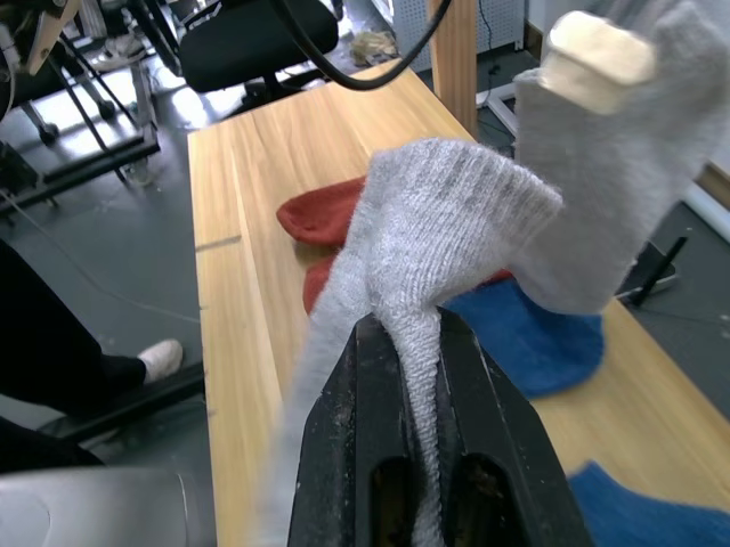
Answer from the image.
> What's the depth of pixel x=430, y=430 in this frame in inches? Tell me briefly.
About 2.6 inches.
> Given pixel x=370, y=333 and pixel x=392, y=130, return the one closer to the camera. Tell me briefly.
It looks like pixel x=370, y=333 is nearer.
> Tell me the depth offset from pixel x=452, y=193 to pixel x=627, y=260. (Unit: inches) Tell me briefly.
Around 6.0 inches, I think.
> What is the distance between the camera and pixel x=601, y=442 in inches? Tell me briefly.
Maybe 10.0 inches.
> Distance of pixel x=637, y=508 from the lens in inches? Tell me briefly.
It's about 9.2 inches away.
